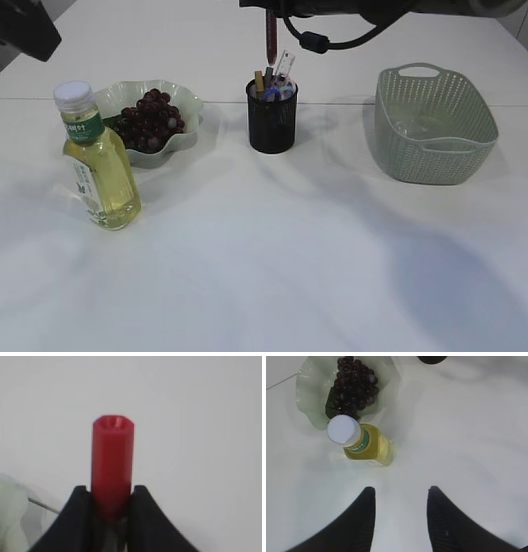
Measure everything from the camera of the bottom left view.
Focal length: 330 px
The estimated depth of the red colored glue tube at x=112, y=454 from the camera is 0.097 meters.
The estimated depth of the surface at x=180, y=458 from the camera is 0.475 meters.
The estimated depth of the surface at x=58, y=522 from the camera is 0.091 meters.
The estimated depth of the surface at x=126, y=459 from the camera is 0.099 meters.
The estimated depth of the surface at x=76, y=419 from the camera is 0.540 meters.
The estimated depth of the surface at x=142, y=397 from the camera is 0.581 meters.
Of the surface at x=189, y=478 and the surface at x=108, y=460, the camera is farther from the surface at x=189, y=478.
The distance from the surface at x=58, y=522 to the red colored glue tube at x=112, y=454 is 0.024 meters.
